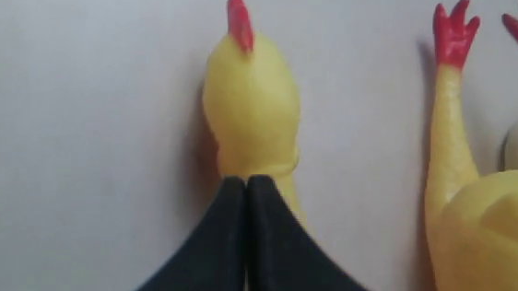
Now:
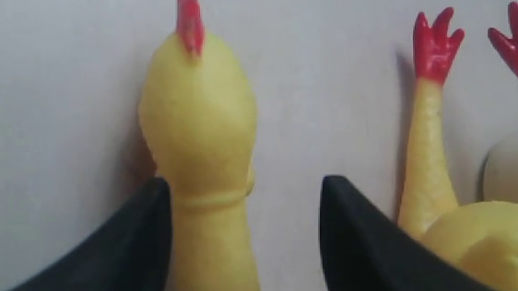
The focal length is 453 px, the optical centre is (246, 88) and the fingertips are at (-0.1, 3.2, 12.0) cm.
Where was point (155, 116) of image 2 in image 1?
[218, 105]
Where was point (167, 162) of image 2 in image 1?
[228, 142]
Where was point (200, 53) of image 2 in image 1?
[252, 51]
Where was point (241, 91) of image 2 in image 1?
[286, 80]
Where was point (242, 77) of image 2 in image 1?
[287, 68]
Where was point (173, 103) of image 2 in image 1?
[233, 93]
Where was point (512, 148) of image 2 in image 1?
out of view
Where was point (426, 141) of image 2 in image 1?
[448, 120]
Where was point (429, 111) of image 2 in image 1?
[450, 94]
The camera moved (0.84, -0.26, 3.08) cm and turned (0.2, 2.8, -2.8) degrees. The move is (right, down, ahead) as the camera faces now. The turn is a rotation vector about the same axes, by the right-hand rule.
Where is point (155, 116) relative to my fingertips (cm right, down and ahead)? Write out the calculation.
Match in image 1: (218, 105)
Lens distortion: small
With the camera's turn undone = (218, 105) rotated by (-0.2, -2.8, 2.8) degrees = (195, 105)
Parallax in x = 195 - 155 = 40 px
Pixels from centre = 195 - 246 = -51 px
Depth = (focal length * move right - pixels from centre * move ahead) / parallax = (453 * 0.84 - (-51) * 3.08) / 40 = (380.52 - (-157.08)) / 40 = 537.6 / 40 = 13.4 cm
Right of the camera = (x - centre x) * depth / focal length = (155 - 246) * 13.4 / 453 = -2.7 cm
Down from the camera = (y - centre y) * depth / focal length = (116 - 88) * 13.4 / 453 = 0.8 cm
From the fingertips = (right, down, depth) - fingertips = (-2.7, 0.8, 13.4) - (-0.1, 3.2, 12.0) = (-2.6, -2.4, 1.4) cm
Would the fingertips close on that exact spot? no
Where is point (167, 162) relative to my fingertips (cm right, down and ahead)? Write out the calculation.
Match in image 1: (228, 142)
Lens distortion: small
With the camera's turn undone = (228, 142) rotated by (-0.2, -2.8, 2.8) degrees = (203, 142)
Parallax in x = 203 - 167 = 36 px
Pixels from centre = 203 - 246 = -43 px
Depth = (focal length * move right - pixels from centre * move ahead) / parallax = (453 * 0.84 - (-43) * 3.08) / 36 = (380.52 - (-132.44)) / 36 = 512.96 / 36 = 14.2 cm
Right of the camera = (x - centre x) * depth / focal length = (167 - 246) * 14.2 / 453 = -2.5 cm
Down from the camera = (y - centre y) * depth / focal length = (162 - 88) * 14.2 / 453 = 2.3 cm
From the fingertips = (right, down, depth) - fingertips = (-2.5, 2.3, 14.2) - (-0.1, 3.2, 12.0) = (-2.4, -0.9, 2.2) cm
Would the fingertips close on that exact spot? no
